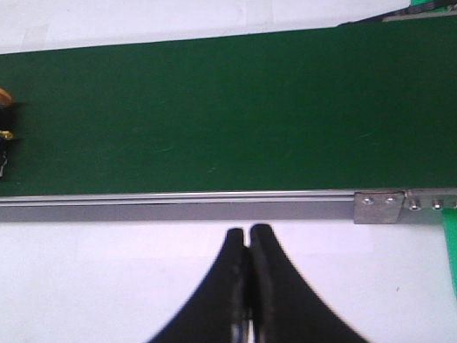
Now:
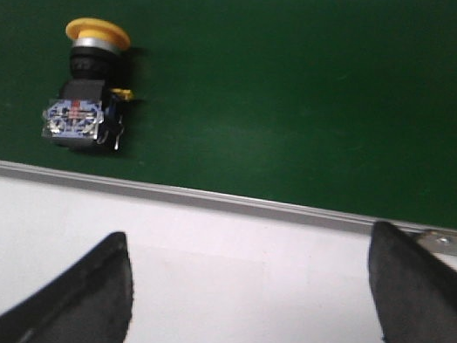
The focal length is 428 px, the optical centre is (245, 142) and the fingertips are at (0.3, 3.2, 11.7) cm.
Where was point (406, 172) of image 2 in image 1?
[333, 154]
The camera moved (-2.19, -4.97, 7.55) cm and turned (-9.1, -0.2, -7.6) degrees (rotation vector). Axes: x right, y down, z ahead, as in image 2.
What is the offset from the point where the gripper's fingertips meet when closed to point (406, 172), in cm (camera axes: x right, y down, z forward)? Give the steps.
In image 1: (333, 154)
Lens distortion: small
Without the rotation = (333, 154) rotated by (9.1, 0.2, 7.6) degrees = (337, 98)
Disparity in y = 98 - 172 = -74 px
Pixels from centre = 98 - 142 = -44 px
Depth = (focal length × move down - pixels from centre × move ahead) / disparity = (428 × (-4.97) - (-44) × 7.55) / (-74) = (-2127.16 - (-332.2)) / (-74) = -1794.96 / (-74) = 24.3 cm
Right of the camera = (x - centre x) × depth / focal length = (406 - 245) × 24.3 / 428 = 9.1 cm
Down from the camera = (y - centre y) × depth / focal length = (172 - 142) × 24.3 / 428 = 1.7 cm
From the fingertips = (right, down, depth) - fingertips = (9.1, 1.7, 24.3) - (0.3, 3.2, 11.7) = (8.8, -1.5, 12.6) cm
Between the fingers? no
